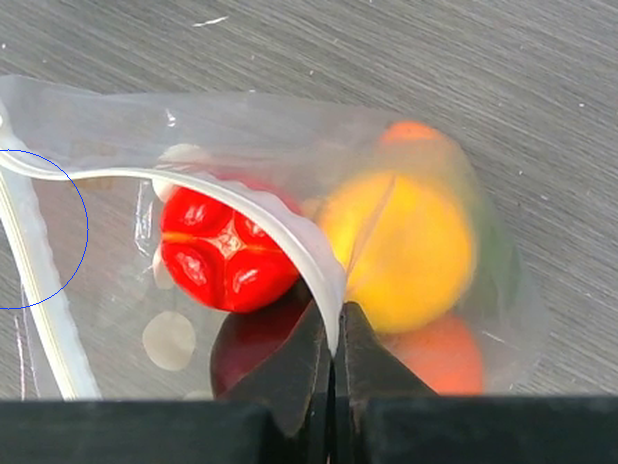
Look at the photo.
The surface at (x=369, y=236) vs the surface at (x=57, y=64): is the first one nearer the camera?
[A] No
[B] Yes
[B]
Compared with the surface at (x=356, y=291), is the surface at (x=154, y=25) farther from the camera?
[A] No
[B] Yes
[B]
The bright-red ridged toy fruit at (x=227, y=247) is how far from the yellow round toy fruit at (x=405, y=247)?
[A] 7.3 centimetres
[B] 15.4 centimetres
[A]
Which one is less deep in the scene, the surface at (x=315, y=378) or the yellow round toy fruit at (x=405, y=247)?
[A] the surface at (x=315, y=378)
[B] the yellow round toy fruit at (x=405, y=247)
[A]
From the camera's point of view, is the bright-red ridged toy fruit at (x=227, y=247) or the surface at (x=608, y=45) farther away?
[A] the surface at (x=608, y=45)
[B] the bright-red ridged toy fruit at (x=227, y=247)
[A]
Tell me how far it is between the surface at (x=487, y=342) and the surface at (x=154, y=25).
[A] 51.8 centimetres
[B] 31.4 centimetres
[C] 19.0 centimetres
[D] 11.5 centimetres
[B]
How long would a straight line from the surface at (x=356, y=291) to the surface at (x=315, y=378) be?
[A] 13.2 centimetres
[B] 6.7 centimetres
[A]
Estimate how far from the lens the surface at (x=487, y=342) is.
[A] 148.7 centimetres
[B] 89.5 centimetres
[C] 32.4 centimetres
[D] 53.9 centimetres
[C]
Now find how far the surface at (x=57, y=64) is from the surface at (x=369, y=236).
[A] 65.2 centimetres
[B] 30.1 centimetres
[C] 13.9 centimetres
[B]
